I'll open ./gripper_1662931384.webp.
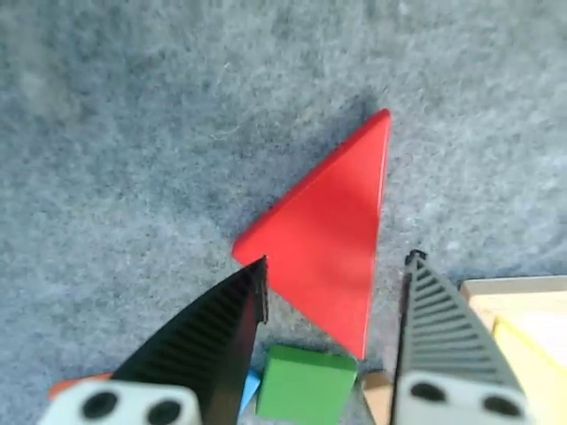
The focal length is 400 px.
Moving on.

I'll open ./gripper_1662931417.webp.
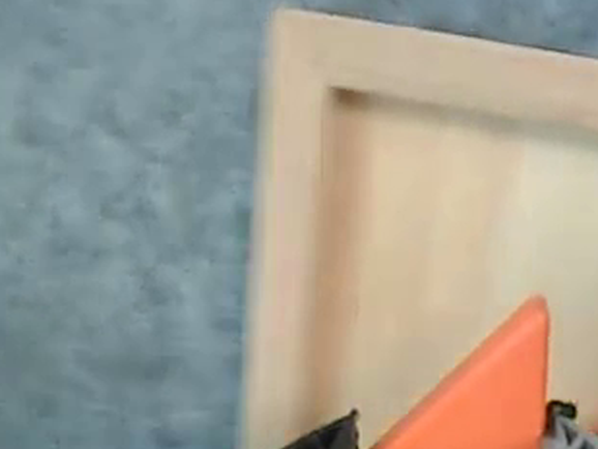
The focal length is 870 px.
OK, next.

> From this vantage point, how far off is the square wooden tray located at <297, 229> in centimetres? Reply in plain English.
The camera is 14.4cm from the square wooden tray located at <297, 229>.
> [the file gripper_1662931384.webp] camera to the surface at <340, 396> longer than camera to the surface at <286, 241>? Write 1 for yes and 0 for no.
1
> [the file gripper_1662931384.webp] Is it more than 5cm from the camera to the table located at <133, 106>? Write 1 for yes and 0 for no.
1
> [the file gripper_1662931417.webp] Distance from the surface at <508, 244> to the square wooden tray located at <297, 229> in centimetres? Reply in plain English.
Roughly 3.5cm.
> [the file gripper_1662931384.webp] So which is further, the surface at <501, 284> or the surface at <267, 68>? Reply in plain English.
The surface at <501, 284> is farther.
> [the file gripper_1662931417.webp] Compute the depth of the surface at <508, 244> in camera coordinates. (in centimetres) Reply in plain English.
Roughly 14.3cm from the viewpoint.
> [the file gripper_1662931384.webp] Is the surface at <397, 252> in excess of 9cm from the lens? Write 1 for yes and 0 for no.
1
